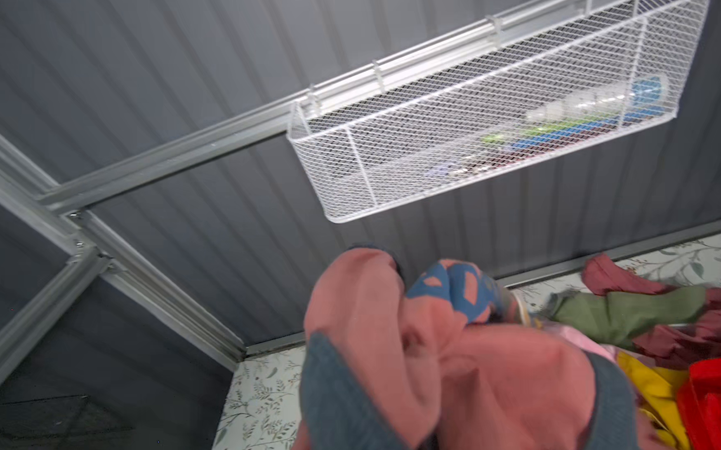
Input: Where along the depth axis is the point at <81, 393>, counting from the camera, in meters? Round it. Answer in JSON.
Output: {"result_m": 0.44}
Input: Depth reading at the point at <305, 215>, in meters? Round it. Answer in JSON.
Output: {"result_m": 0.49}
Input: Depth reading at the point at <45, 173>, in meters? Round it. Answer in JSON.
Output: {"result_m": 0.44}
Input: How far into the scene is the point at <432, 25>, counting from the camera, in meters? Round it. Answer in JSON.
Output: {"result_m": 0.32}
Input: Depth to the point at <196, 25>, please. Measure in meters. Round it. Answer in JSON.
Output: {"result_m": 0.32}
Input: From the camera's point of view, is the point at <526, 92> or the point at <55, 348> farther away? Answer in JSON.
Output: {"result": "point at <55, 348>"}
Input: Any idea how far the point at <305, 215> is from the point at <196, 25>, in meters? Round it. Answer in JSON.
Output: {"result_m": 0.28}
